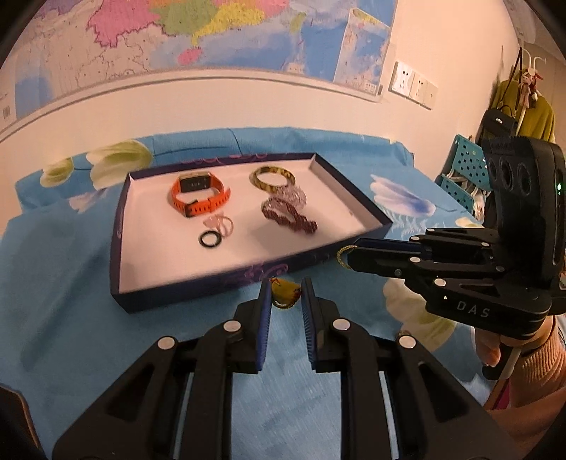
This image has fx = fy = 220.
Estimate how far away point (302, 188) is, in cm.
31.8
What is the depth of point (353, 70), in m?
0.358
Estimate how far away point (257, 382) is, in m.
0.126
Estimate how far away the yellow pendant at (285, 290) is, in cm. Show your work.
Real size ~ 1.7 cm
Endpoints: (285, 279), (287, 309)
Size in the image = sqrt((287 - 285)**2 + (309 - 279)**2) = 30 px
Distance from the camera = focal length * real size / size in the image = 220 * 1.7 / 30 = 12.5 cm
